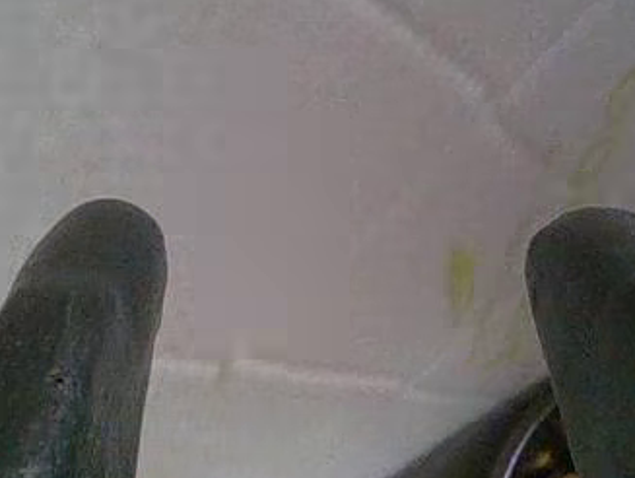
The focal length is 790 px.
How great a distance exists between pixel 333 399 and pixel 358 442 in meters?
0.052

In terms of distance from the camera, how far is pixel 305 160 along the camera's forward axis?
17.9cm

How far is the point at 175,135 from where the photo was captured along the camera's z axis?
154 millimetres

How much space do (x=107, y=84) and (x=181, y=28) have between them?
0.016 metres

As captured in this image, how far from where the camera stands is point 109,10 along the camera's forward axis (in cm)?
12.6

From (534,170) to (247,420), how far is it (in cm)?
12.2

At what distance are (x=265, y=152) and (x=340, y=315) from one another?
84 millimetres

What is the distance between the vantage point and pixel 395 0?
0.512 feet

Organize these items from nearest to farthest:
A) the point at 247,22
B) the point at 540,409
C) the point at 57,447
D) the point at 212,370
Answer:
the point at 57,447
the point at 247,22
the point at 212,370
the point at 540,409

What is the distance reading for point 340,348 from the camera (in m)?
0.258

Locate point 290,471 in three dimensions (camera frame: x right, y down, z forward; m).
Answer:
(-0.011, 0.091, 0.315)

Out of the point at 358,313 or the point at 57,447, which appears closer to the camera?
the point at 57,447

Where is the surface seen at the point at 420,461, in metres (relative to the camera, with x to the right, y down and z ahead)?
(0.049, 0.107, 0.389)

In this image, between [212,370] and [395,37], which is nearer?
[395,37]

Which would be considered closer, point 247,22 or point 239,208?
point 247,22

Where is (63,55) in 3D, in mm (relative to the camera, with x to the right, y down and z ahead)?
(-42, -30, 128)

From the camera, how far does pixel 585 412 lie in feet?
0.297

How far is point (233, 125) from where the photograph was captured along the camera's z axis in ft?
0.524

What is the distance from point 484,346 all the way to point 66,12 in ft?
0.784

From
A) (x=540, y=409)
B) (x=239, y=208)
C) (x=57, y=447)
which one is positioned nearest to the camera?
(x=57, y=447)

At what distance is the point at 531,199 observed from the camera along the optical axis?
247mm

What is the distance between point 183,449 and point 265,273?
0.081 metres

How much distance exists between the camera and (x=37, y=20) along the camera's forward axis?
0.120 metres
